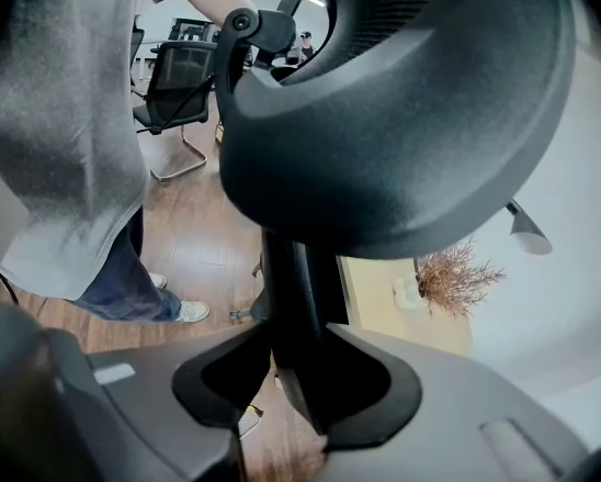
Relative to the camera, is pixel column 181, row 272 farther off than pixel column 213, row 227? nope
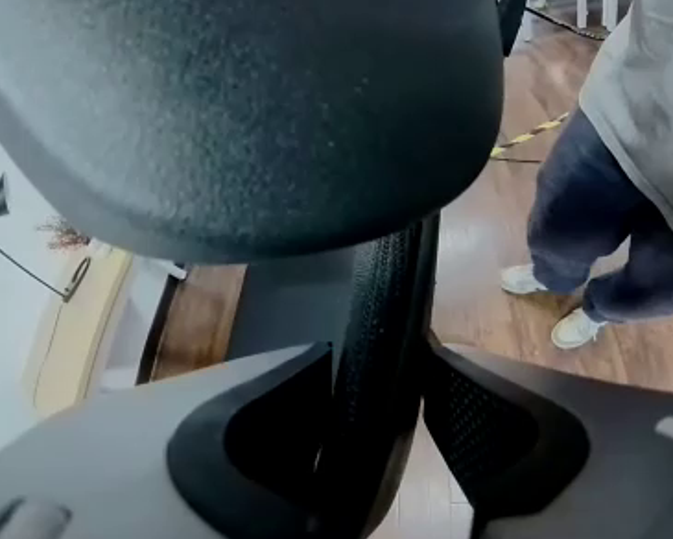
Relative to the camera, is pixel column 491, row 342 farther off than pixel column 471, row 259? nope
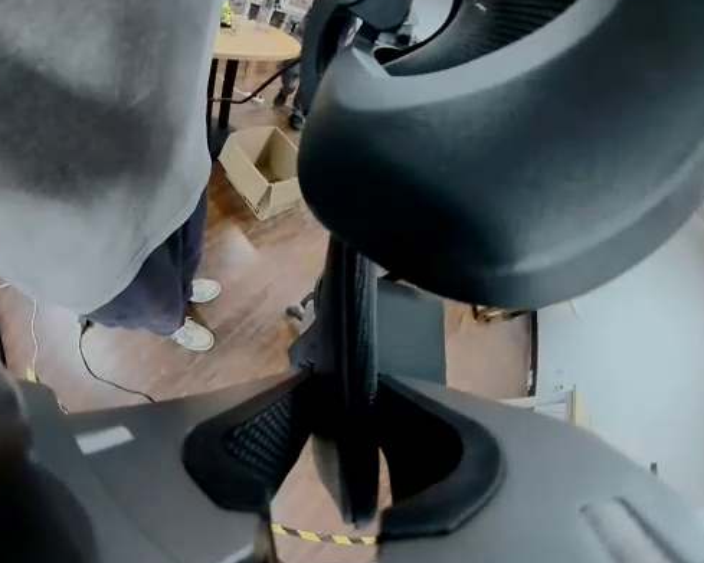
Relative to the camera, is pixel column 200, row 359 farther off than pixel column 269, row 231? nope
